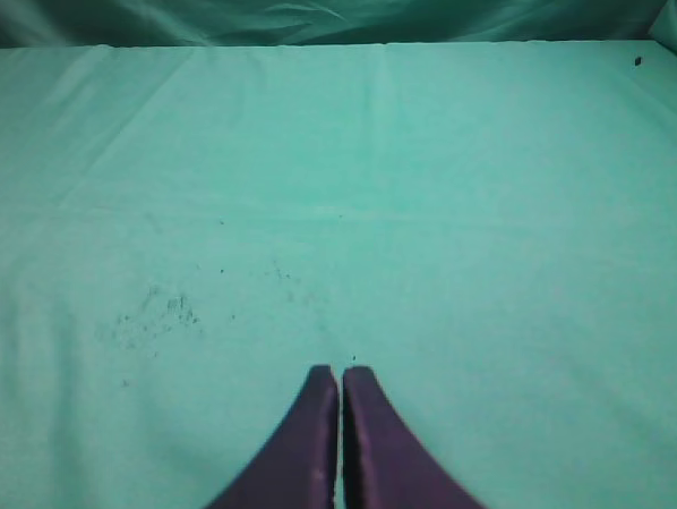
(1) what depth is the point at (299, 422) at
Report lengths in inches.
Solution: 3.5in from the camera.
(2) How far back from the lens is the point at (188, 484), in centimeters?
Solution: About 24.3cm from the camera.
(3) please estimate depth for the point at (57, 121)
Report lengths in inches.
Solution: 21.3in from the camera.
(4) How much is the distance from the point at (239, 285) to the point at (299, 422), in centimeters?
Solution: About 25.4cm apart.
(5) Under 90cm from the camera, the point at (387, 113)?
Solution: Yes
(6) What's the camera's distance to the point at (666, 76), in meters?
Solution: Around 0.524m.
